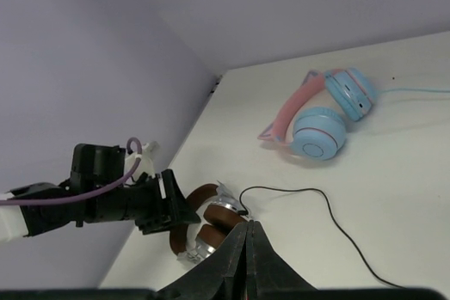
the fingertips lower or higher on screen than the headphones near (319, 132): lower
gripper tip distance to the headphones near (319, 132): 36.3 centimetres
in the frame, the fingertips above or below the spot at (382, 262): above
